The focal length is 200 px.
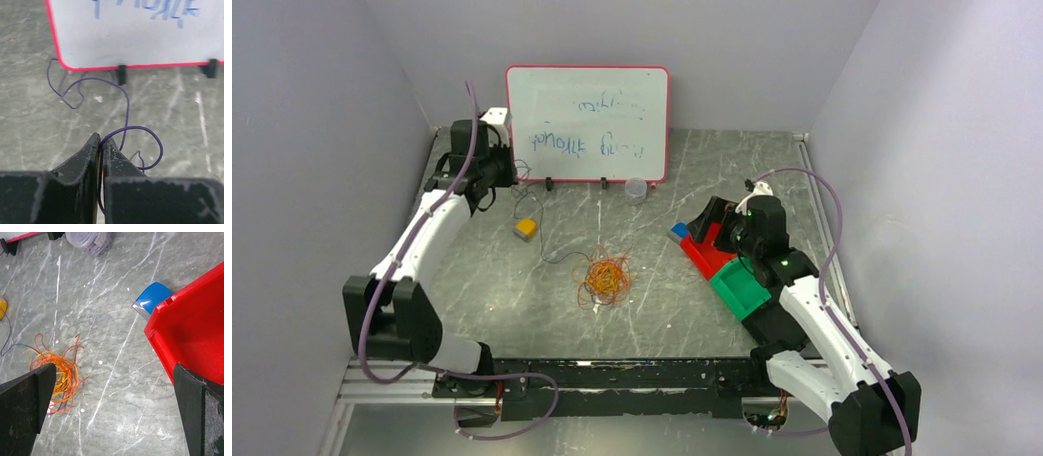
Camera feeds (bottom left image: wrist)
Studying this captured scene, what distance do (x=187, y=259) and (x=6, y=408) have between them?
0.288 metres

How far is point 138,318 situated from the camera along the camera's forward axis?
12.49 inches

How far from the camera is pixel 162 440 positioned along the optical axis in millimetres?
288

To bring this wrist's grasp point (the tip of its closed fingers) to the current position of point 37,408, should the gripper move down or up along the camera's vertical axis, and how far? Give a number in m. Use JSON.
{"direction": "down", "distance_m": 0.019}

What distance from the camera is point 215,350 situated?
0.838 feet

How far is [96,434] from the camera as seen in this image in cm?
34.8

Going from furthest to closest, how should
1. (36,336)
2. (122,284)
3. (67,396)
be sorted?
(36,336) > (67,396) > (122,284)

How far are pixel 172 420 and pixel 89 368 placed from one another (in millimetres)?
162

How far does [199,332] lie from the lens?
26.7 cm

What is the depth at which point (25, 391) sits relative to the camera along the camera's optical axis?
0.105 m

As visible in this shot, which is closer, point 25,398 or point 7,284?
point 25,398

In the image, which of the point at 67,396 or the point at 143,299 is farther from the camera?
the point at 67,396

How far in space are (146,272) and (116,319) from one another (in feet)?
0.289

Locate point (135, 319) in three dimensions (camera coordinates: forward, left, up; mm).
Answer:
(320, -37, 39)

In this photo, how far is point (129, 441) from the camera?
315 millimetres

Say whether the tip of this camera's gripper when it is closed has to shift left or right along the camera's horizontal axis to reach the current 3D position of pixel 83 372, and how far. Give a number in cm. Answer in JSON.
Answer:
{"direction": "left", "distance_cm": 5.3}

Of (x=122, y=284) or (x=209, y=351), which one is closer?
(x=209, y=351)

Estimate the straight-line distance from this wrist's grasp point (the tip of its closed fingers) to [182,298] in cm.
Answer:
11.4

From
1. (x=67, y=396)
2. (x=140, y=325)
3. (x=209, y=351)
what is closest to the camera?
(x=209, y=351)

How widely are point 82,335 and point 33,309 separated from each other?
0.153 metres

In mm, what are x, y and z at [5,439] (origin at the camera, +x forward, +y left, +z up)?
(88, 45, -40)

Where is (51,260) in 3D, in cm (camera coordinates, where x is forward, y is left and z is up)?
(42.9, 12.8, 17.6)

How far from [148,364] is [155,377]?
23 millimetres

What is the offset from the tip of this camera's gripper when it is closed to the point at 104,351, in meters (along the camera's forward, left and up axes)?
(0.198, 0.014, 0.005)

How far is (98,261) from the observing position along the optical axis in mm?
365

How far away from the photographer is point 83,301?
377 mm

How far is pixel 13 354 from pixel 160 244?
1.287ft
